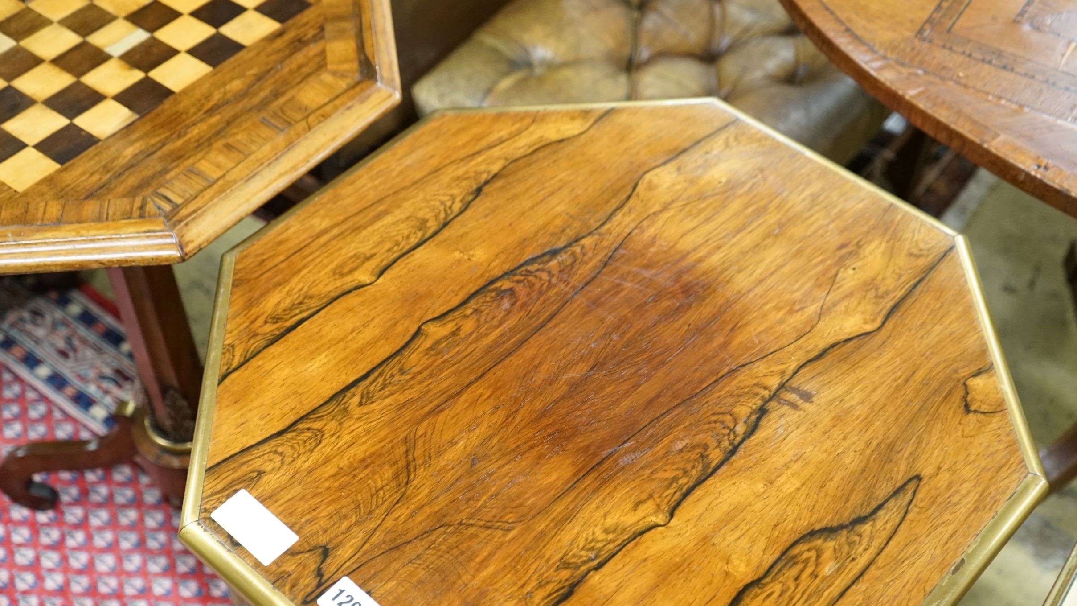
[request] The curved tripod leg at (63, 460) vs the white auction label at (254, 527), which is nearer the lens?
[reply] the white auction label
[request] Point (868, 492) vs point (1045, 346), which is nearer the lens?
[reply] point (868, 492)
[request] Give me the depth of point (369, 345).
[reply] approximately 95.6 cm
